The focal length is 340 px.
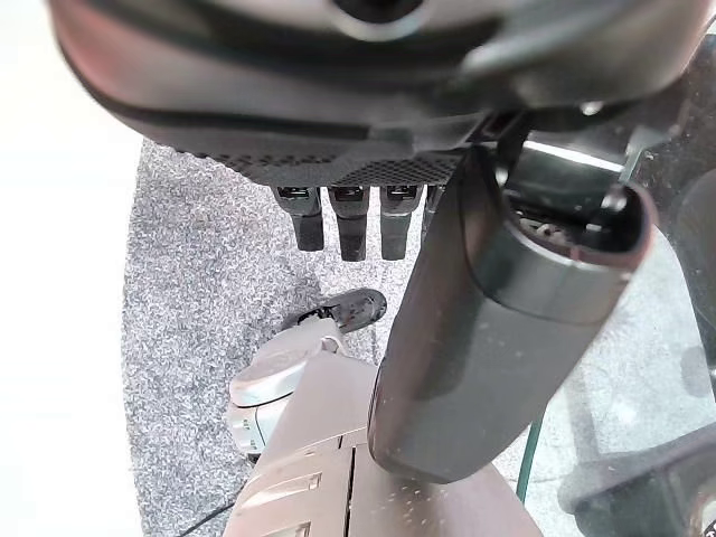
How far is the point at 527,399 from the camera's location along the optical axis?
0.199 feet

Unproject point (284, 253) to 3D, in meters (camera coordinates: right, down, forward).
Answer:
(-0.159, -0.050, 0.600)

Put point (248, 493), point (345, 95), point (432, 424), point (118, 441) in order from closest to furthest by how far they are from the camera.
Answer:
point (345, 95), point (432, 424), point (248, 493), point (118, 441)

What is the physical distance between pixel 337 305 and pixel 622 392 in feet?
1.801

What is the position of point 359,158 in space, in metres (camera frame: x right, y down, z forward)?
(-0.003, -0.025, 0.068)

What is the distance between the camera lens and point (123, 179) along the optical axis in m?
0.581

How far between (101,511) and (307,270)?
503mm

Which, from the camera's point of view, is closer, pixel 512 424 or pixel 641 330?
pixel 512 424

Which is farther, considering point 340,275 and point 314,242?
point 340,275

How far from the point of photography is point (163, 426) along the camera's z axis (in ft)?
1.822

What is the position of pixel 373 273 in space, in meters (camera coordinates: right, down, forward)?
(-0.003, -0.015, 0.616)

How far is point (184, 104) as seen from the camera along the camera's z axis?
0.161 feet

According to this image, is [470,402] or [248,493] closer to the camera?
[470,402]

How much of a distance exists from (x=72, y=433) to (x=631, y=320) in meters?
0.990

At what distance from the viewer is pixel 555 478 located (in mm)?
602

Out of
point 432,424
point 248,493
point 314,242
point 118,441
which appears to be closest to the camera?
point 432,424

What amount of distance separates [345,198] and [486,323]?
0.345 feet

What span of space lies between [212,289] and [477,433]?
590 millimetres

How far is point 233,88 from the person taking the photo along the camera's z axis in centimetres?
4.7

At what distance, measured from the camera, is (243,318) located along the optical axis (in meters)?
0.581

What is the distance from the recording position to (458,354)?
0.198 feet

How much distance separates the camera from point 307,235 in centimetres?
16.9
